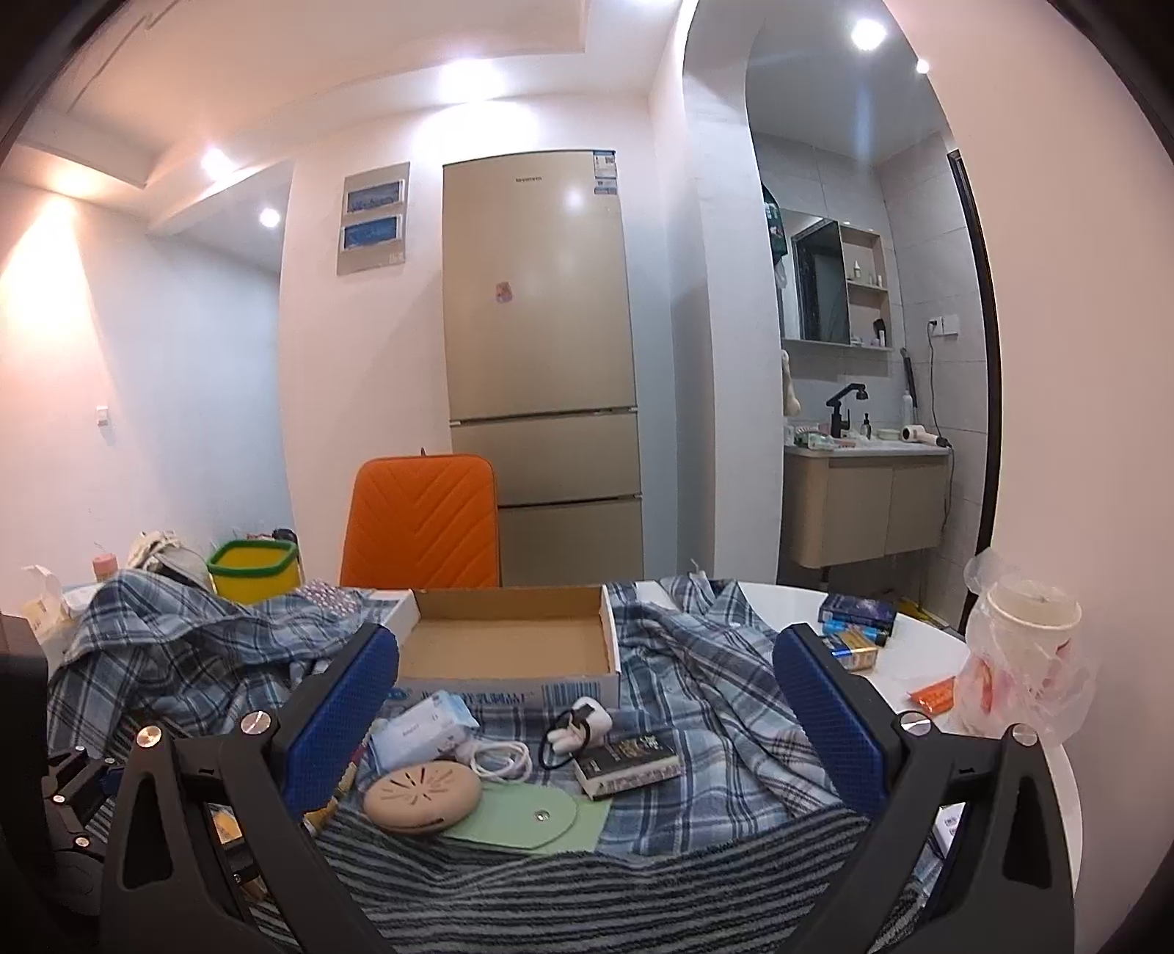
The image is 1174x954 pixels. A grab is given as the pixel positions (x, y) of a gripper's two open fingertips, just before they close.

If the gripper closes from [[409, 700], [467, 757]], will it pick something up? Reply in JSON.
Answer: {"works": true}

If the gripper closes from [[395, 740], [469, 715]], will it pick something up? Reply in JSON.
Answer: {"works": false, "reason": "slips"}

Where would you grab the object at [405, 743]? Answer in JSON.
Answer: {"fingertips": [[418, 702], [461, 755]]}

